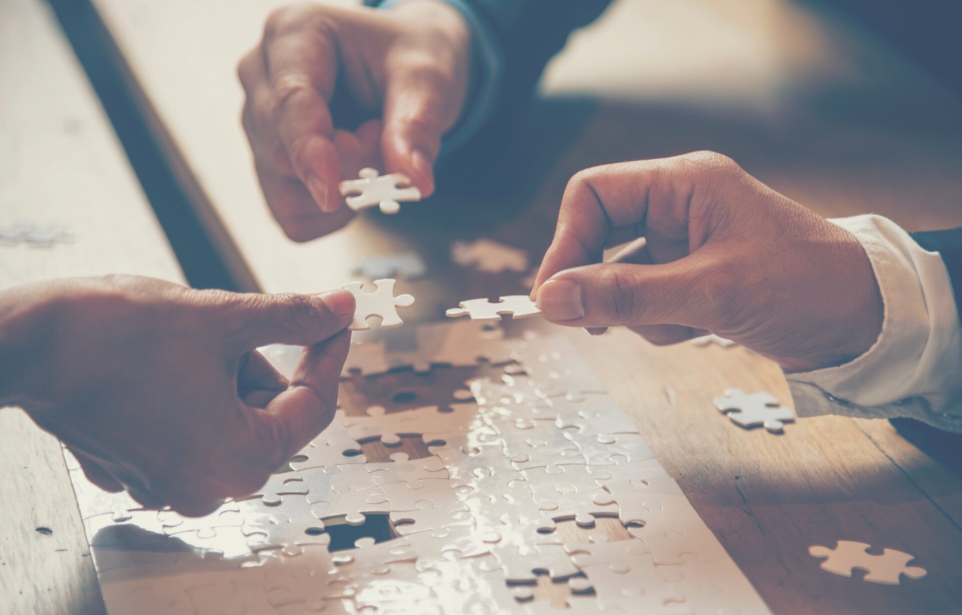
[INFO] the small puzzle piece on wood at (867, 562) end-to-end length: 0.03 metres
